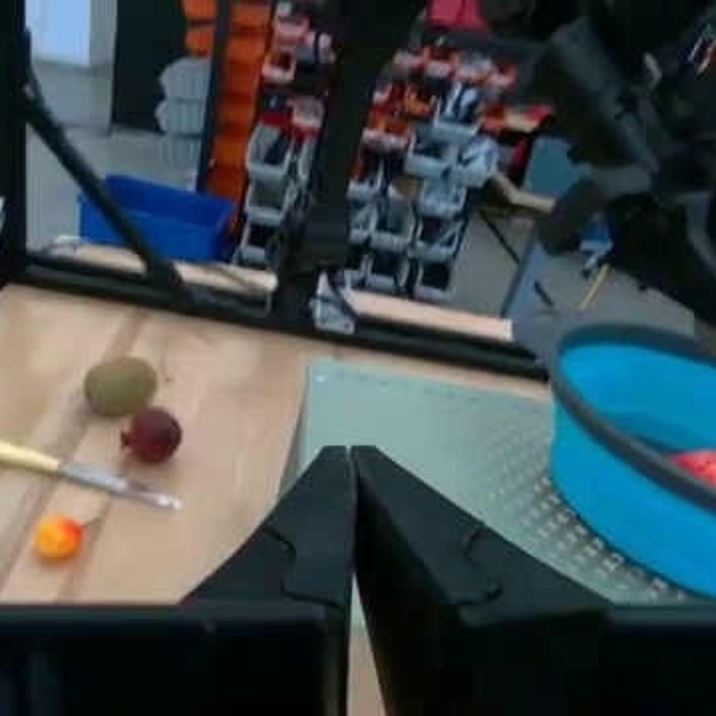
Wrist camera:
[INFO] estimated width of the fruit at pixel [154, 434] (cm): 5
